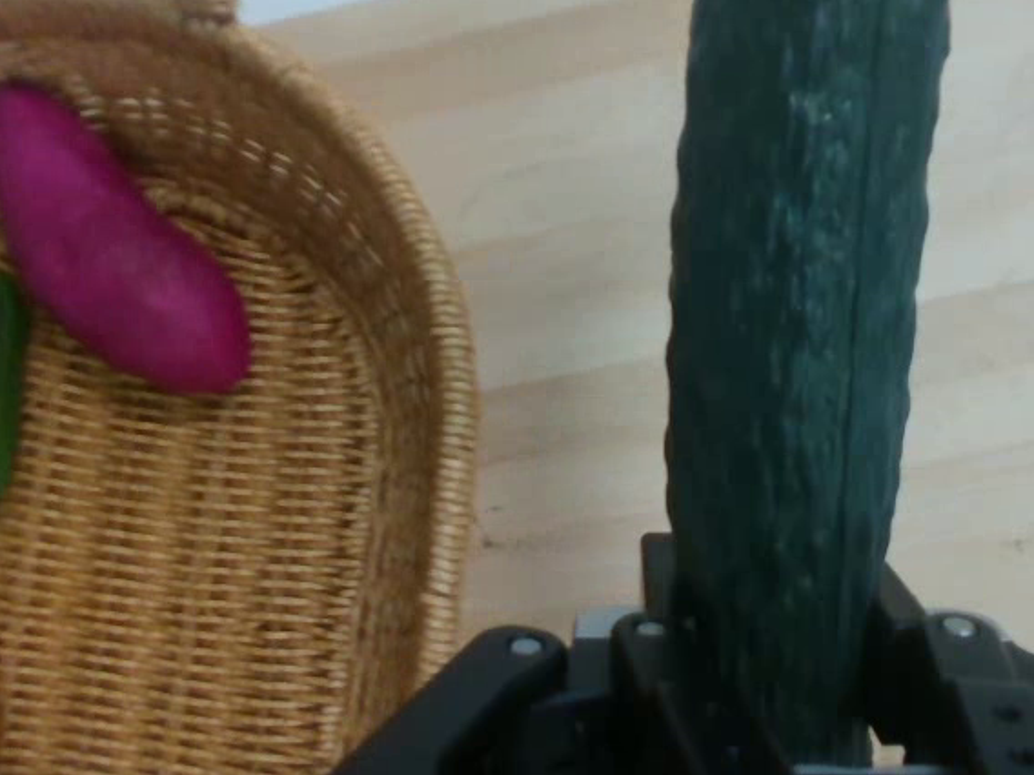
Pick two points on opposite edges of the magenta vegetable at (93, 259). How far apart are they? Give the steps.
Actual size ≈ 4.2 cm
Endpoints: (45, 305), (149, 206)
Apparent size = √((149 − 45)² + (305 − 206)²) = 144 px
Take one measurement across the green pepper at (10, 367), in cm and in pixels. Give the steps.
Actual size ≈ 6.4 cm
Endpoints: (10, 279), (10, 477)
Apparent size = 477 − 279 = 198 px
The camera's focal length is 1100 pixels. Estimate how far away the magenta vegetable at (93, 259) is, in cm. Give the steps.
Distance from the camera = focal length × actual size / apparent size = 1100 × 4.2 / 144 = 32.1 cm
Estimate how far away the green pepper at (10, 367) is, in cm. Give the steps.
Distance from the camera = focal length × actual size / apparent size = 1100 × 6.4 / 198 = 35.6 cm
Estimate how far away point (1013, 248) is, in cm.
34.3
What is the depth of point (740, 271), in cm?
14.0
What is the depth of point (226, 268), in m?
0.362
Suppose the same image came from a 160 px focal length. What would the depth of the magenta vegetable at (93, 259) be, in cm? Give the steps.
Distance from the camera = focal length × actual size / apparent size = 160 × 4.2 / 144 = 4.7 cm
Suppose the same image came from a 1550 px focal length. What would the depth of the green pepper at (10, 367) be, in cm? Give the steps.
Distance from the camera = focal length × actual size / apparent size = 1550 × 6.4 / 198 = 50.1 cm
